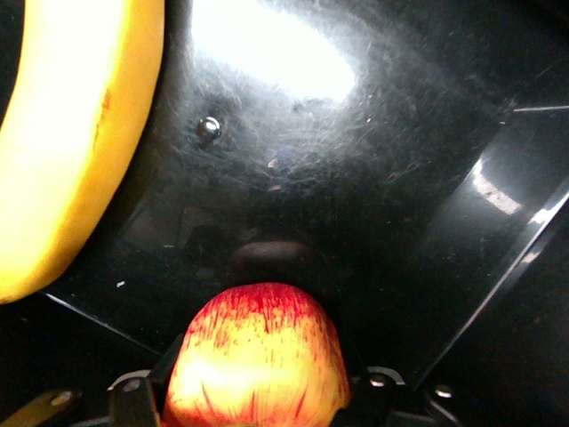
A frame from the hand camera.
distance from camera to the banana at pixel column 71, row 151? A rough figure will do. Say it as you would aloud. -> Eleven centimetres.
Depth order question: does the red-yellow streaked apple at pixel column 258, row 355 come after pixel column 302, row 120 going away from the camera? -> No.
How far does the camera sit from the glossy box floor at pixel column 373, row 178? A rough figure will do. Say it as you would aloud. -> Fifteen centimetres.
